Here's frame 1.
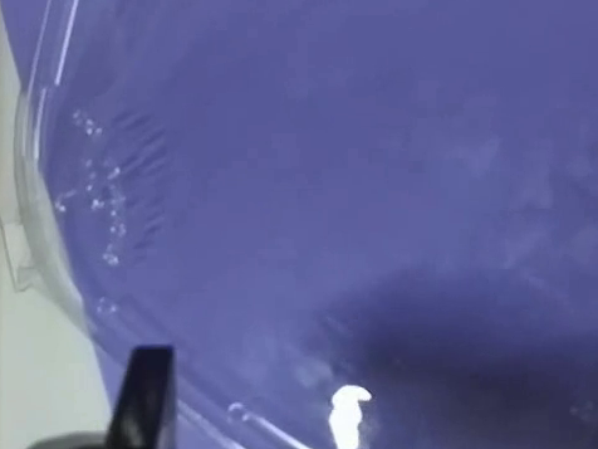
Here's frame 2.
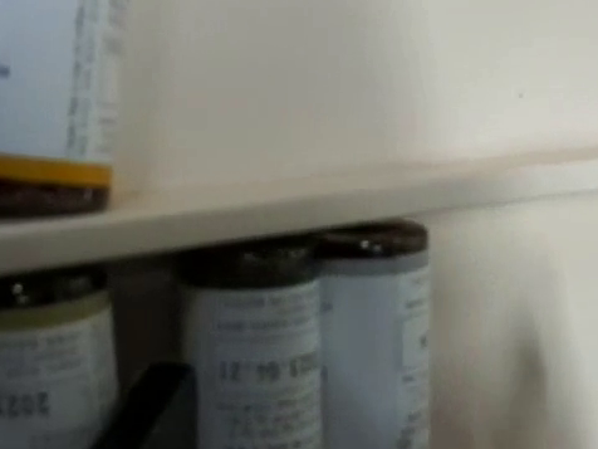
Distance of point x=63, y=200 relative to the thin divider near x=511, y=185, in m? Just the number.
0.09
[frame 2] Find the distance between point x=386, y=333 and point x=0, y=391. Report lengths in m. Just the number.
0.07
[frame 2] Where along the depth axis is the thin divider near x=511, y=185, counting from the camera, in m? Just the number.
0.18
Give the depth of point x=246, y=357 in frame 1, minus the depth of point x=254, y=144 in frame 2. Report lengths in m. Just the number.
0.05
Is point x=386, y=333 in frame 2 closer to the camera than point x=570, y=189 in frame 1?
yes
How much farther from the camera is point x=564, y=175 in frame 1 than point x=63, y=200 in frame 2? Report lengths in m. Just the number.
0.05
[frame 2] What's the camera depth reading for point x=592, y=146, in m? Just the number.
0.21
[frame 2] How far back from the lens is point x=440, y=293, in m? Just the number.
0.20
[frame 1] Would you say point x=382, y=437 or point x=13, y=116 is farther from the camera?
point x=13, y=116
